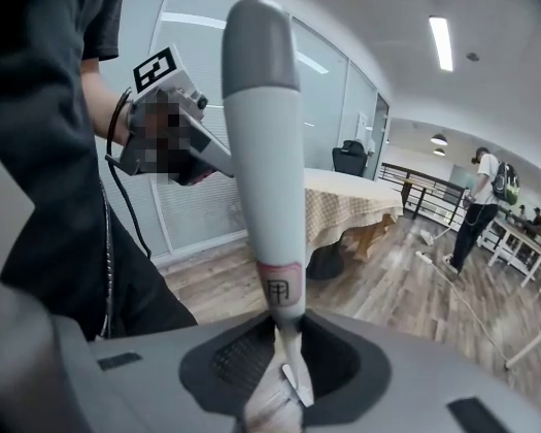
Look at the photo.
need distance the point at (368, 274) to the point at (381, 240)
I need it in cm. 83 cm
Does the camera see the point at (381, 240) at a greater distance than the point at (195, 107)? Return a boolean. true
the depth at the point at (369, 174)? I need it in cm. 322 cm
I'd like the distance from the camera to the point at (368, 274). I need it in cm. 115 cm
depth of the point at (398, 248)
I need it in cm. 152 cm
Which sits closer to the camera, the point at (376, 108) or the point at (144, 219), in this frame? the point at (144, 219)
